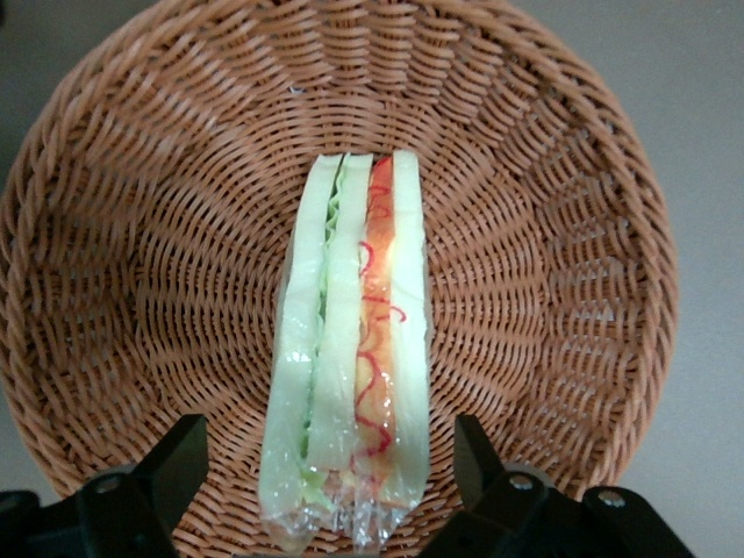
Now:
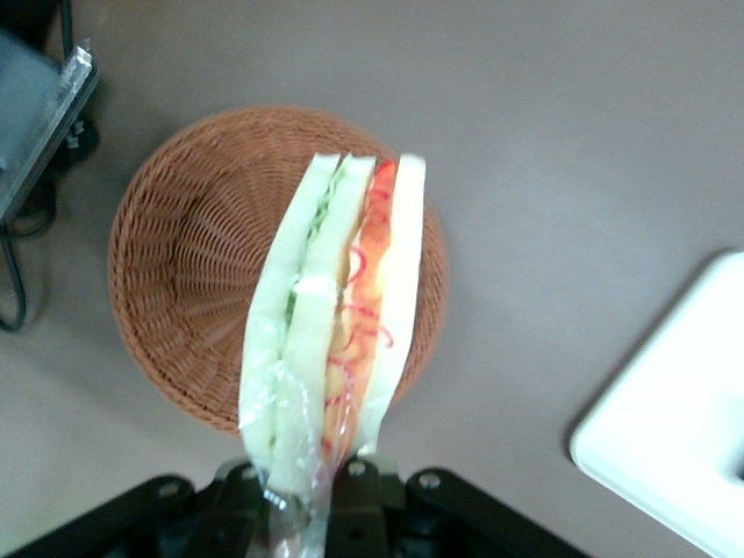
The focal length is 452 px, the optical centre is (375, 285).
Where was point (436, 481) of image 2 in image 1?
on the gripper
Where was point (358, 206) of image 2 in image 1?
moved
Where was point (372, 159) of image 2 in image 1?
moved
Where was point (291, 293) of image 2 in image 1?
moved
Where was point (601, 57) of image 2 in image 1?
out of view
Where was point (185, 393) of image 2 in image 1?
hidden
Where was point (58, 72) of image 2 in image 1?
out of view
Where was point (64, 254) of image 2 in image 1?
out of view
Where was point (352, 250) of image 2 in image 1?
moved
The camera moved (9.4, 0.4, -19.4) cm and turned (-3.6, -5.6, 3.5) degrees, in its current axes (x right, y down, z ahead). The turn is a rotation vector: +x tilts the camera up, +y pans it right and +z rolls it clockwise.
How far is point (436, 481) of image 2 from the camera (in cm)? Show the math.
In image 1: it moves with the camera, so can't triangulate
Depth by eye: about 10.3 cm
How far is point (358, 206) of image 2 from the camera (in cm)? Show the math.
In image 1: it moved, so can't triangulate
Depth by eye: about 14.1 cm
